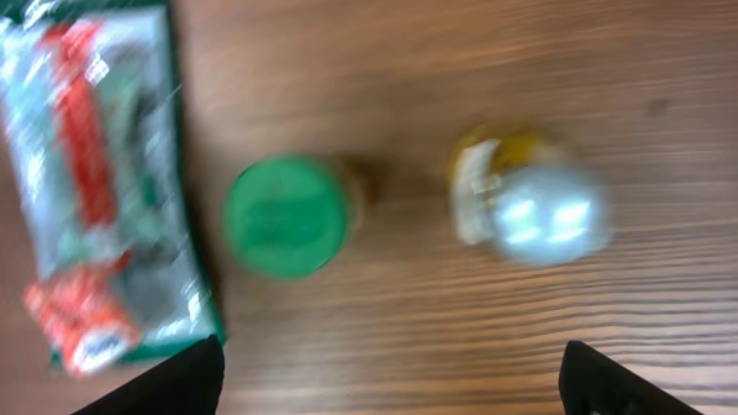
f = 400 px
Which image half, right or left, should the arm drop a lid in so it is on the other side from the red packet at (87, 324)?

right

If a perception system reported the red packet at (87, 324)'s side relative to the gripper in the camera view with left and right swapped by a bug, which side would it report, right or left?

right

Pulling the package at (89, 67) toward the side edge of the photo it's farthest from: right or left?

right

